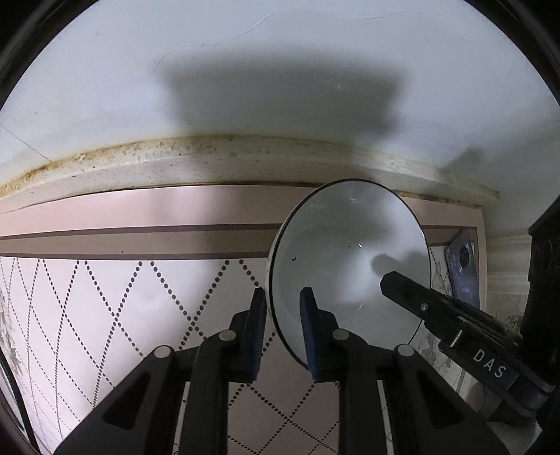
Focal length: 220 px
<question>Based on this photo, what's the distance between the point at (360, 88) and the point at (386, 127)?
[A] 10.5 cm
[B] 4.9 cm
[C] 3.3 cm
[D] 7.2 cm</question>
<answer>B</answer>
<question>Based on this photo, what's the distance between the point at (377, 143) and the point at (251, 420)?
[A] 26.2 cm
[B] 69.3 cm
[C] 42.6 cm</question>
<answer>A</answer>
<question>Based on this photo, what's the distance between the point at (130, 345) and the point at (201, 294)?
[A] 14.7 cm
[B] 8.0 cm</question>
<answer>B</answer>
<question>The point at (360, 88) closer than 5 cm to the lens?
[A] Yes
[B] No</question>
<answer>B</answer>
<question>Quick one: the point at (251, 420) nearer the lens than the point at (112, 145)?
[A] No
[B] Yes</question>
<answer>A</answer>
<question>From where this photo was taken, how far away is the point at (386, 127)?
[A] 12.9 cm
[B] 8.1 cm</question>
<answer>A</answer>
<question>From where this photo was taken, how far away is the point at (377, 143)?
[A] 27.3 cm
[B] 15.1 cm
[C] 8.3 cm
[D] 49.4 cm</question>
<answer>B</answer>
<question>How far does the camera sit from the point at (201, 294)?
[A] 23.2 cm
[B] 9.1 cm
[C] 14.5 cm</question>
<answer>C</answer>
